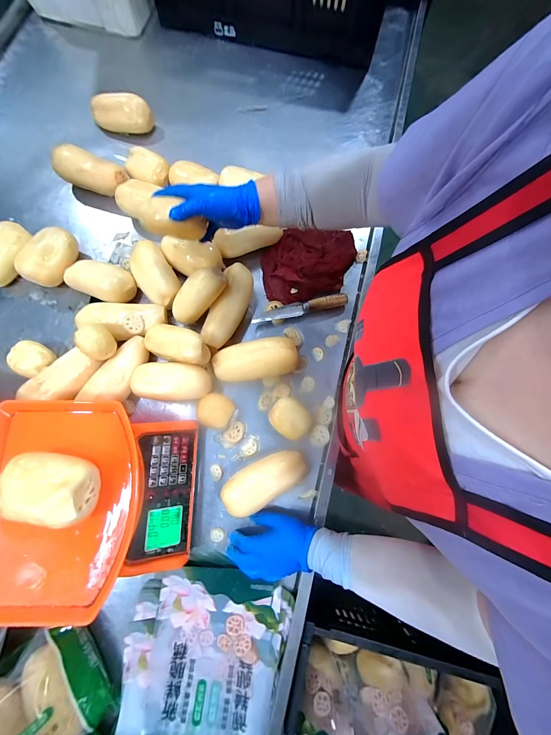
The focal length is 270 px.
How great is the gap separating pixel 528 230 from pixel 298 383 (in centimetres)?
40.6

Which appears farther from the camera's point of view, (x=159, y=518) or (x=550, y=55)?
(x=159, y=518)

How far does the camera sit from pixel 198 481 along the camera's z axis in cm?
50.8

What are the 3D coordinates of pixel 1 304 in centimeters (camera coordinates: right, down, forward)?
(-58.8, -13.4, 57.9)

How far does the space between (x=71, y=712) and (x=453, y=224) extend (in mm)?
751

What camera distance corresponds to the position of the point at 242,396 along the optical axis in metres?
0.551

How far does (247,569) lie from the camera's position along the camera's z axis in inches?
17.29

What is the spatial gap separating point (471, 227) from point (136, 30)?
111.3 centimetres

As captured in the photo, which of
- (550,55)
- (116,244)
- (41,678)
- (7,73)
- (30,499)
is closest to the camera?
(550,55)

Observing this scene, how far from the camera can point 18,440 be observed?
0.410m

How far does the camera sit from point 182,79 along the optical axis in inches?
27.86

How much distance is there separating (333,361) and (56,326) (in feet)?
1.933

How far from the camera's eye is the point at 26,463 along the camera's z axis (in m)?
0.356

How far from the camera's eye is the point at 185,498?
469 mm

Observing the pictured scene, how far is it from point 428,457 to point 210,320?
42.1 cm

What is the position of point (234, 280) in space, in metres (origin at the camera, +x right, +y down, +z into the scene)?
(-0.080, -0.170, 0.527)

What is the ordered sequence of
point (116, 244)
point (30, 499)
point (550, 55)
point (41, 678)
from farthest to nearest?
1. point (116, 244)
2. point (41, 678)
3. point (30, 499)
4. point (550, 55)

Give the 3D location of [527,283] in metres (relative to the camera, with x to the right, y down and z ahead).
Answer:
(0.158, -0.053, 0.169)

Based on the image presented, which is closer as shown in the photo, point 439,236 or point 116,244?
point 439,236

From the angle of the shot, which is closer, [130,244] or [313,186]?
[313,186]

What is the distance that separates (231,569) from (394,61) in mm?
1310

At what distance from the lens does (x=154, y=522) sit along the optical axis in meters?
0.439

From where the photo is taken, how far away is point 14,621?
13.78 inches
